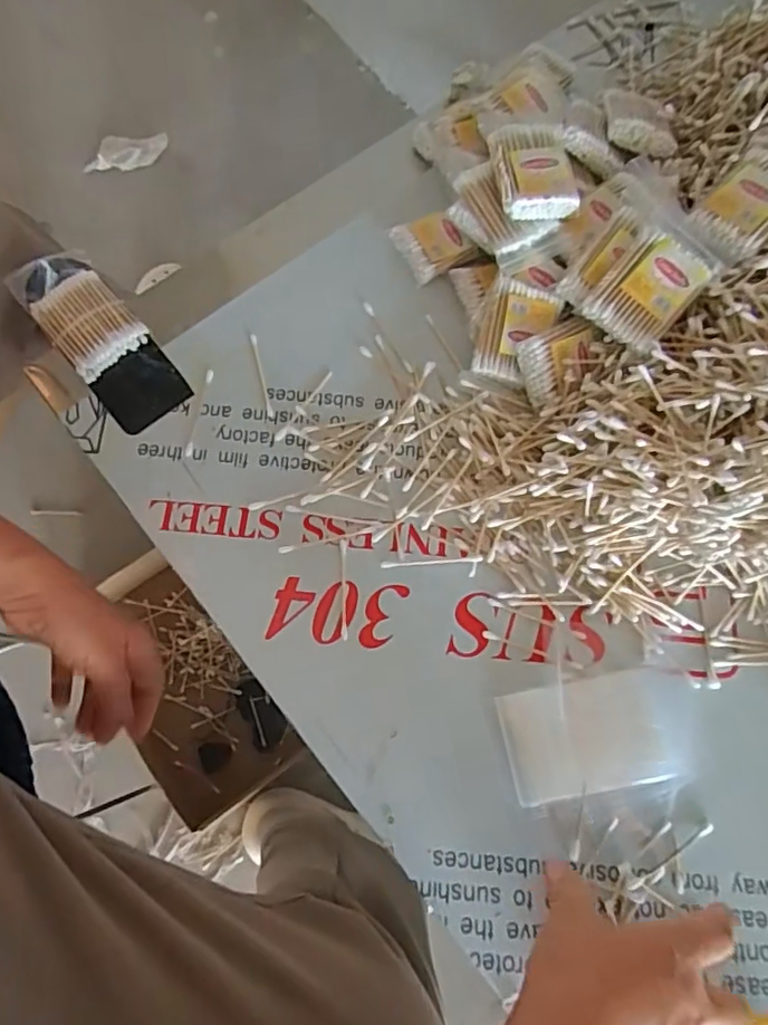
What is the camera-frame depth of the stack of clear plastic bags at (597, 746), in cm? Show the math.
Opposite edges: (505, 750), (698, 710)
Actual size parallel to the image plane ≈ 13.2 cm
Size in the image = sqrt((698 - 505)^2 + (750 - 710)^2) = 197 px
Focal length ≈ 650 px
Depth = focal length * actual size / size in the image = 650 * 13.2 / 197 = 43.6 cm
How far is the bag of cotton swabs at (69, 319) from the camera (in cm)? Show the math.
Opposite edges: (30, 261), (118, 360)
Actual size parallel to the image plane ≈ 10.4 cm
Size in the image = sqrt((118 - 30)^2 + (360 - 261)^2) = 132 px
Depth = focal length * actual size / size in the image = 650 * 10.4 / 132 = 51.2 cm
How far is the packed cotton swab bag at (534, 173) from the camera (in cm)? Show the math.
Opposite edges: (534, 123), (534, 223)
Actual size parallel to the image plane ≈ 7.4 cm
Size in the image = 223 - 123 = 100 px
Depth = focal length * actual size / size in the image = 650 * 7.4 / 100 = 48.1 cm
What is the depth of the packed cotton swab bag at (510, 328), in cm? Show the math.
Opposite edges: (532, 286), (486, 378)
Actual size parallel to the image plane ≈ 7.7 cm
Size in the image = sqrt((532 - 486)^2 + (378 - 286)^2) = 103 px
Depth = focal length * actual size / size in the image = 650 * 7.7 / 103 = 48.6 cm
